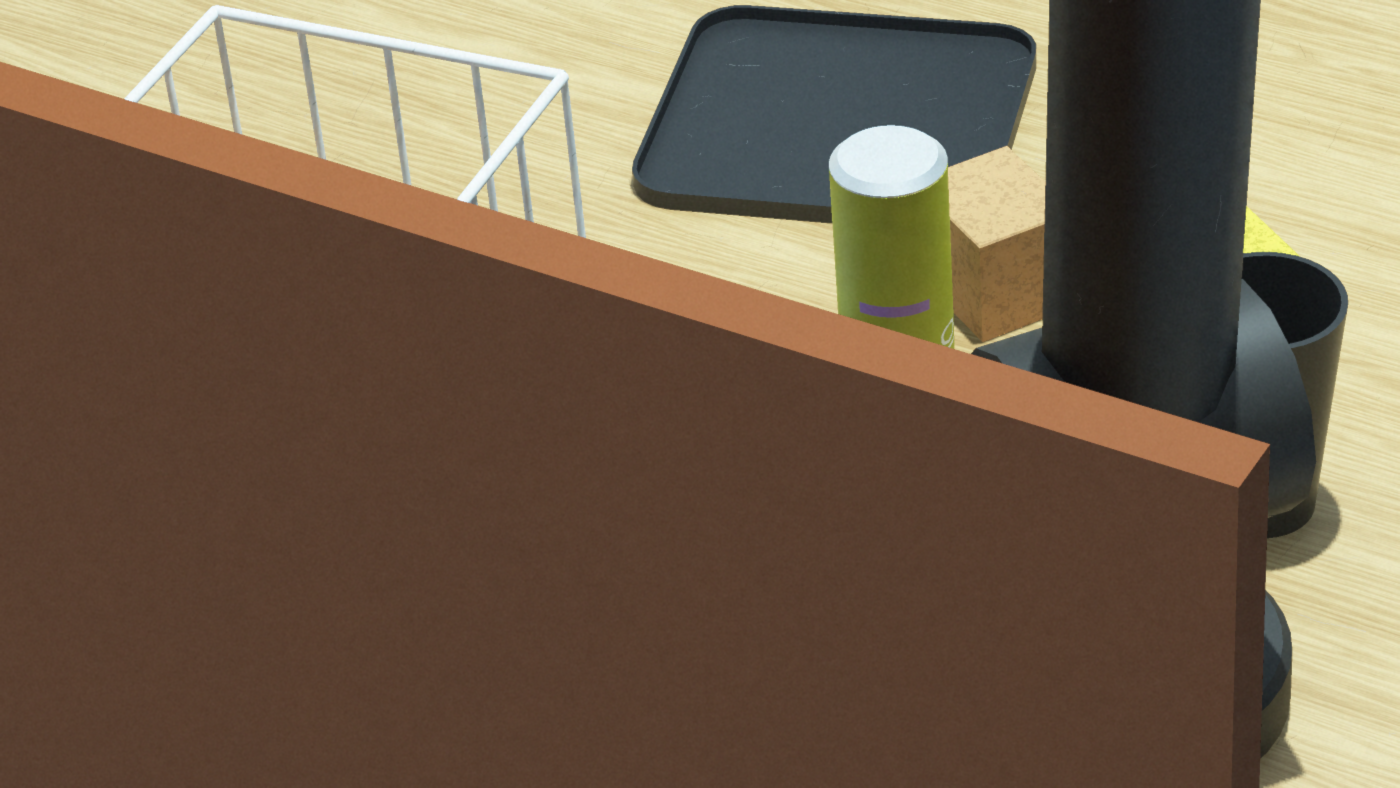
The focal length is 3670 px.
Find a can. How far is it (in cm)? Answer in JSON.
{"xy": [893, 232], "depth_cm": 163.0}
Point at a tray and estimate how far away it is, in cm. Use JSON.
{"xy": [815, 91], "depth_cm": 191.3}
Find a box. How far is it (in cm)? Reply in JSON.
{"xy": [996, 243], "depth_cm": 171.0}
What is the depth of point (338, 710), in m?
1.250
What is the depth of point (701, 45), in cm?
195.5
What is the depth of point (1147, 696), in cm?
103.2
